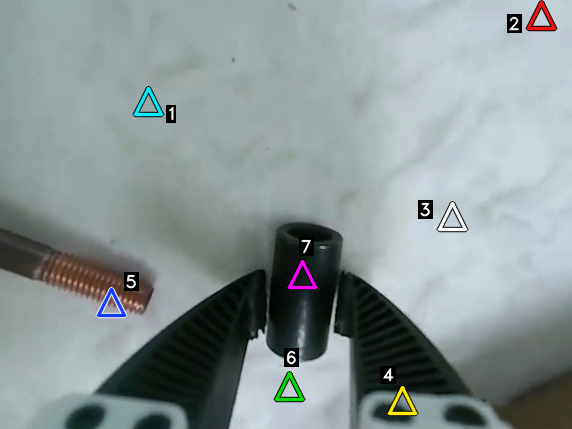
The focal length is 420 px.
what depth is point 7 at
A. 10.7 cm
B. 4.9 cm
A
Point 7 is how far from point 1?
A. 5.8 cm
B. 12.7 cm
A
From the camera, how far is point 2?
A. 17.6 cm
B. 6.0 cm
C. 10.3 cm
C
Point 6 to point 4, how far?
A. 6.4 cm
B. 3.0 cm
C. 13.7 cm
A
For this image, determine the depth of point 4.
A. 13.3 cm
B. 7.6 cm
B
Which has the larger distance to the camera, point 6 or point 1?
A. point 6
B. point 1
A
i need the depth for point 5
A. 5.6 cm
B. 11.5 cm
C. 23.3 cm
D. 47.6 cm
B
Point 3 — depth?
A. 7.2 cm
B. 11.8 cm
B
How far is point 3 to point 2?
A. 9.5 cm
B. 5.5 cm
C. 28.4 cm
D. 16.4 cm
B
